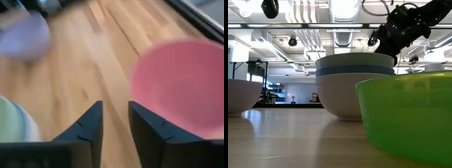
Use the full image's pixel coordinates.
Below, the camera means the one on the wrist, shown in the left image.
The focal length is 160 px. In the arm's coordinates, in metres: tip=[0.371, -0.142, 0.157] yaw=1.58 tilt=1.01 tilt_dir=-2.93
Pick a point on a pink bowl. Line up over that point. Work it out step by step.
Pink bowl: pixel (194, 86)
Where the gripper would land: (142, 154)
Error right in the picture ≈ 0.097 m
Error up in the picture ≈ 0.094 m
Picture right, in the arm's axes = (cos(yaw), sin(yaw)) = (cos(1.58), sin(1.58)) = (-0.009, 1.000)
Picture up, in the arm's axes = (-sin(yaw), cos(yaw)) = (-1.000, -0.009)
Move = error right × picture right + error up × picture up = 0.097 × (-0.009, 1.000) + 0.094 × (-1.000, -0.009) = (-0.095, 0.096) m
Goal = tip + move = (0.371, -0.142) + (-0.095, 0.096) = (0.276, -0.046) m
Length of the move = √((-0.095)² + 0.096²) = 0.135 m
Lined up before moving (within 0.02 m)? 0.135 ≥ 0.02, so no
